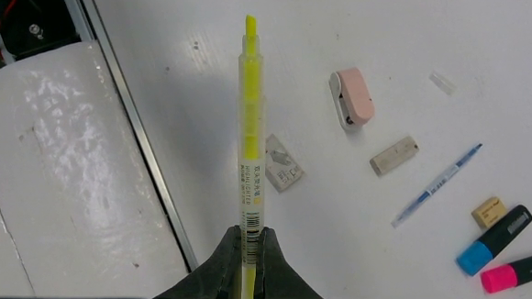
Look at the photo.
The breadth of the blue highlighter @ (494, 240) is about 27 mm.
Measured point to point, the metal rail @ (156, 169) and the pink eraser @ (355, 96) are 221 mm apart.
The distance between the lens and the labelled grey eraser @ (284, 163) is 379 mm.
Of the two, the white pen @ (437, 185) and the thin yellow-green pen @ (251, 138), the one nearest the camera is the thin yellow-green pen.
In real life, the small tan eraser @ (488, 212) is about 37 mm long.
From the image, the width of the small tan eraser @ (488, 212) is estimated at 26 mm.
